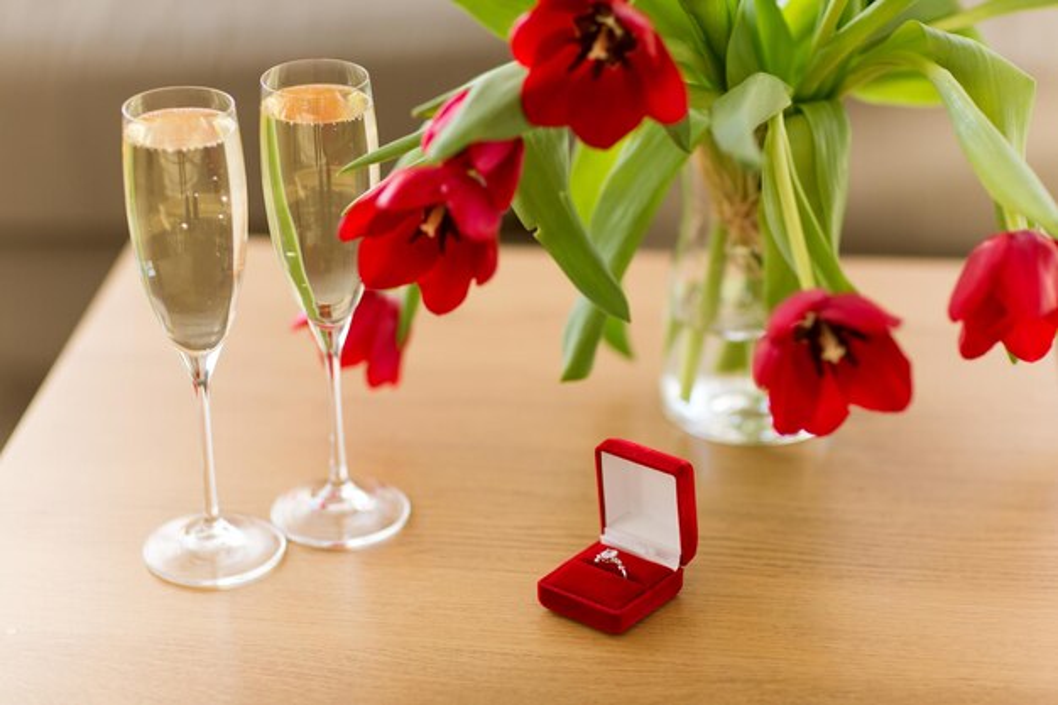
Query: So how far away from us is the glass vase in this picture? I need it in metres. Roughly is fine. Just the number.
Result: 1.4
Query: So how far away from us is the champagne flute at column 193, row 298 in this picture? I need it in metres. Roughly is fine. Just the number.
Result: 1.2
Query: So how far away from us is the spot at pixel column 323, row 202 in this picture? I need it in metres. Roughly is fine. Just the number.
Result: 1.2
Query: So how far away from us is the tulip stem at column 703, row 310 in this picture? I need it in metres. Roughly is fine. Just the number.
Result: 1.4
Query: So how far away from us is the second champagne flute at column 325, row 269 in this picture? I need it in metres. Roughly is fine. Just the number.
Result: 1.2
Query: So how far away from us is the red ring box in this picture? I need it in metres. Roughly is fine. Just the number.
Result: 1.3
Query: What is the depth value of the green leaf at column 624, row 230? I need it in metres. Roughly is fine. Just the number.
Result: 1.3
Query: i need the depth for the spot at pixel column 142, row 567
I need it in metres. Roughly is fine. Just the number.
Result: 1.3
